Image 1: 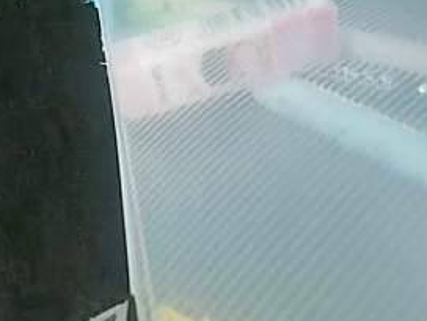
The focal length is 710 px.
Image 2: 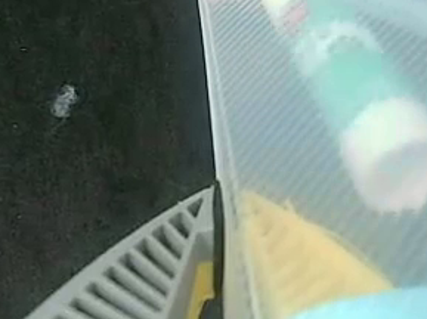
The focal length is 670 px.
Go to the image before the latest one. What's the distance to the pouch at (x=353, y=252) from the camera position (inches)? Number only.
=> 7.4
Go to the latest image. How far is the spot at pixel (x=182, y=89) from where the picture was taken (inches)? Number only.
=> 9.5
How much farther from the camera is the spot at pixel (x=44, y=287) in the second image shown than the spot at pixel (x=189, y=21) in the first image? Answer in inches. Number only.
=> 1.5
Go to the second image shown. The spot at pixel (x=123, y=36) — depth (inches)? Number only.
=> 9.3
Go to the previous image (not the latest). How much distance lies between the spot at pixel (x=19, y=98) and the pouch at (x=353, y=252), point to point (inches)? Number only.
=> 4.7
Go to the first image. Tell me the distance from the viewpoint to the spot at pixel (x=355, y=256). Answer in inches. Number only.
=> 7.3
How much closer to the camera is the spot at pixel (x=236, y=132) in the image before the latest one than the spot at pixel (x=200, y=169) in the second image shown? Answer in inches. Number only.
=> 1.3
